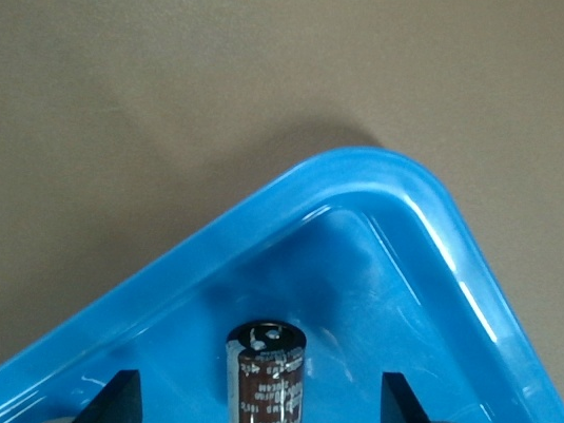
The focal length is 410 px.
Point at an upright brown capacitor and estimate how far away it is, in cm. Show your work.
Position in the image: (267, 388)
Endpoints: (228, 391), (303, 391)
Apparent span = 303 - 228 = 75 px
Real span ≈ 2.8 cm
Distance from the camera = focal length × real span / apparent span = 410 × 2.8 / 75 = 15.3 cm
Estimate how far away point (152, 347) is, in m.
0.17
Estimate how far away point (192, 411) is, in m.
0.18
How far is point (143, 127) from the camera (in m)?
0.15
